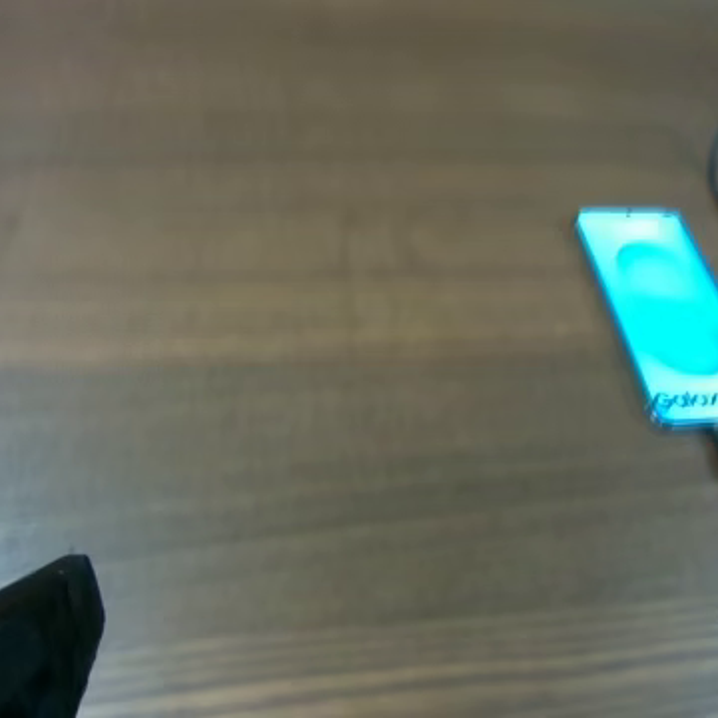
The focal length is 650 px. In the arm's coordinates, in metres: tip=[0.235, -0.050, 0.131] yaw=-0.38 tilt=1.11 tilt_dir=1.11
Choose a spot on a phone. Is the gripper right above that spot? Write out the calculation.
Phone: at (705, 379)
Going straight down, the gripper lands: below the image
Offset right in the image ≈ 0.165 m
Offset up in the image ≈ 0.154 m
Image right, in the arm's axes = (cos(yaw), sin(yaw)) = (cos(-0.38), sin(-0.38)) = (0.929, -0.371)
Image up, in the arm's axes = (-sin(yaw), cos(yaw)) = (0.371, 0.929)
Move = offset right · image right + offset up · image up = 0.165 · (0.929, -0.371) + 0.154 · (0.371, 0.929) = (0.210, 0.082) m
Target = tip + move = (0.235, -0.050) + (0.210, 0.082) = (0.445, 0.032) m
Length of the move = √(0.210² + 0.082²) = 0.225 m
Lined up (within 0.02 m)? 0.225 ≥ 0.02, so no
